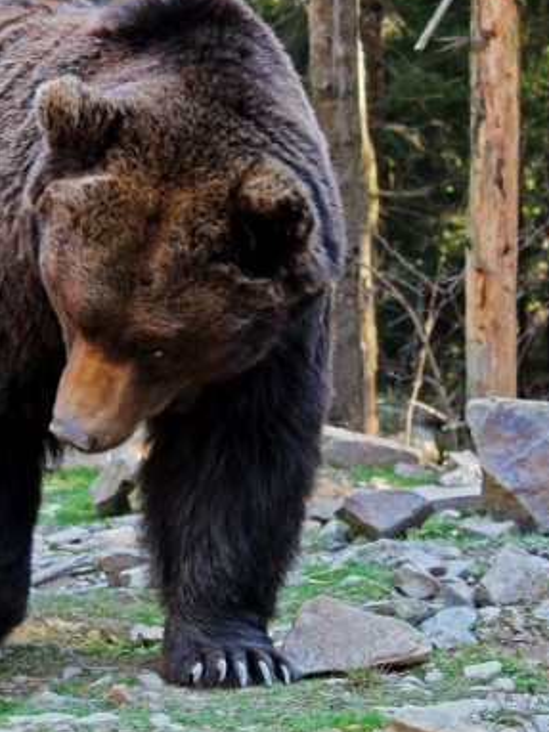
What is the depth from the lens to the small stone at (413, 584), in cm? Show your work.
Opposite edges: (392, 573), (440, 593)
Real size across the view: about 19.1 cm
Apparent size = sqrt((440 - 392)^2 + (593 - 573)^2) = 52 px
Focal length: about 1770 px
Distance from the camera = focal length * real size / apparent size = 1770 * 19.1 / 52 = 650.1 cm
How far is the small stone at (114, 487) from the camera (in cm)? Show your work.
Opposite edges: (121, 450), (107, 516)
Real size across the view: about 35.3 cm
Apparent size = sqrt((121 - 107)^2 + (516 - 450)^2) = 67 px
Distance from the camera = focal length * real size / apparent size = 1770 * 35.3 / 67 = 932.6 cm
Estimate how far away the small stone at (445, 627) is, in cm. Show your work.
Opposite edges: (419, 626), (475, 626)
Real size across the view: about 18.5 cm
Apparent size = 475 - 419 = 56 px
Distance from the camera = focal length * real size / apparent size = 1770 * 18.5 / 56 = 584.7 cm
